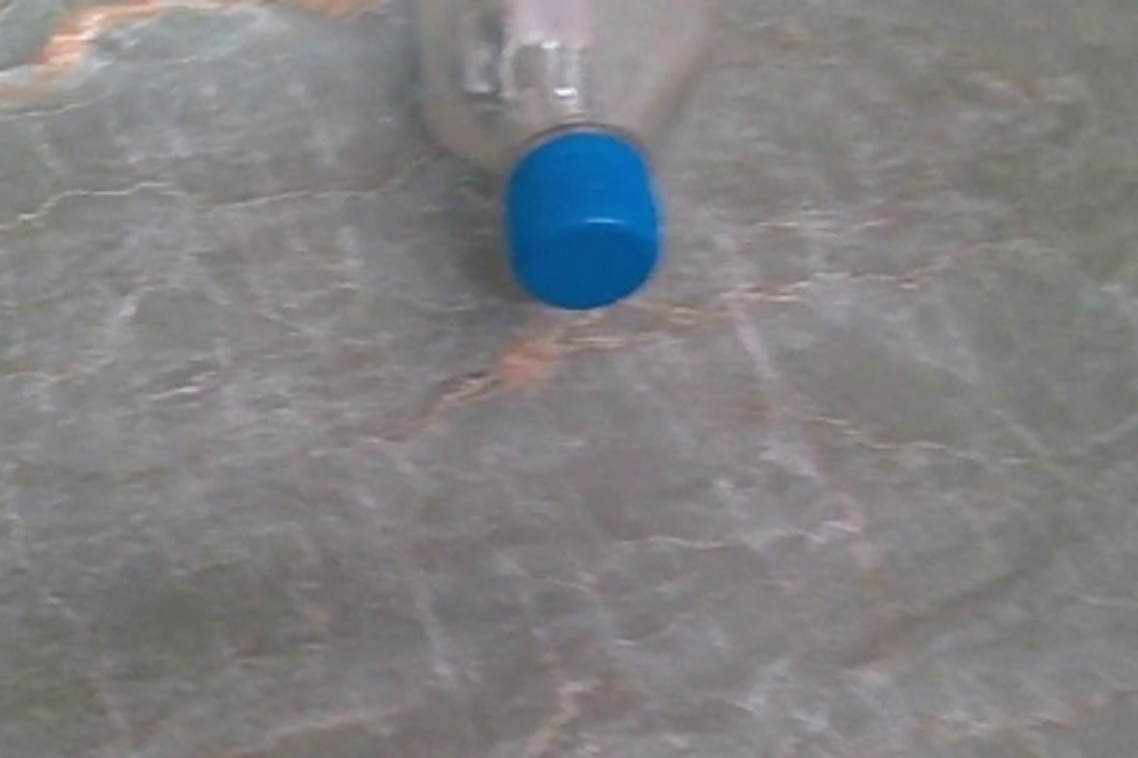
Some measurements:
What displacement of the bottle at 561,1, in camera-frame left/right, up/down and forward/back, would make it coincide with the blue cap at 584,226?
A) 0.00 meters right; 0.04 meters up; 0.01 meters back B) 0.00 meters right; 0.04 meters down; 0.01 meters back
B)
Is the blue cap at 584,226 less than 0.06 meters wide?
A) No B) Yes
B)
